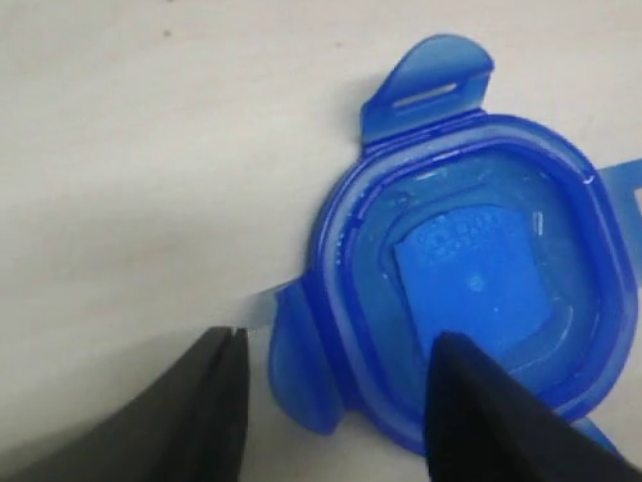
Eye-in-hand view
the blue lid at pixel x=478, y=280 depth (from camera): 0.159 metres.
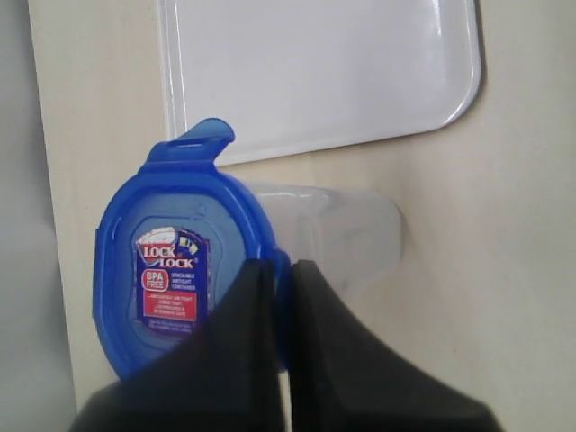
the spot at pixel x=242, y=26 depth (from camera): 0.347 metres.
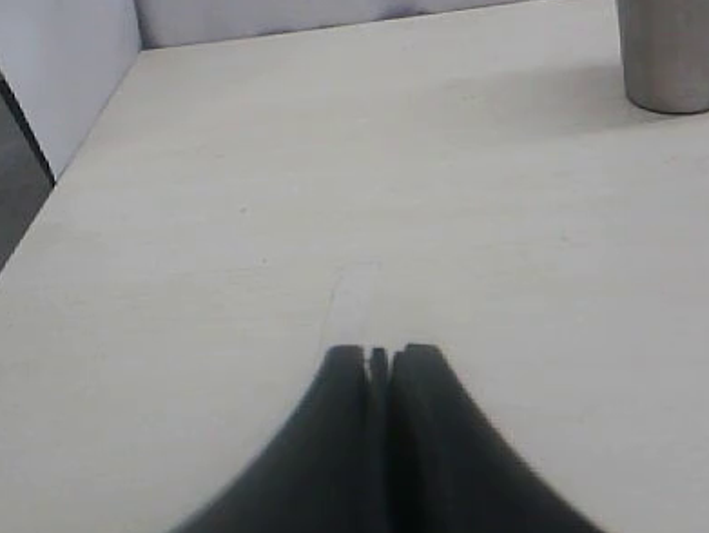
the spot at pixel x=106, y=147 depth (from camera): 0.590 metres.
